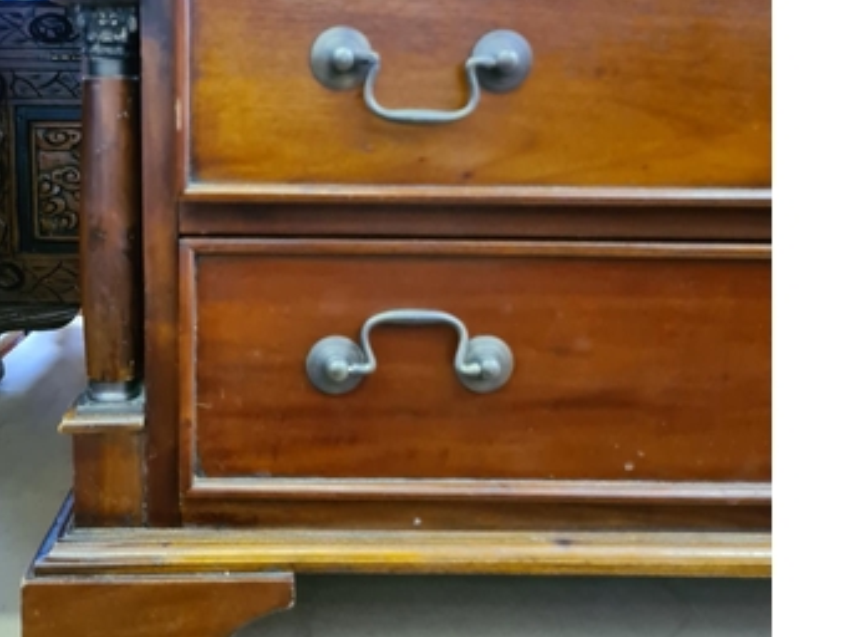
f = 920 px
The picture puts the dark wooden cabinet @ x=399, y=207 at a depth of 50.7 centimetres.
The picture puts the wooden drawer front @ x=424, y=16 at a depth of 49.8 centimetres.
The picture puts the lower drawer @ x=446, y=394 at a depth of 52.1 centimetres.
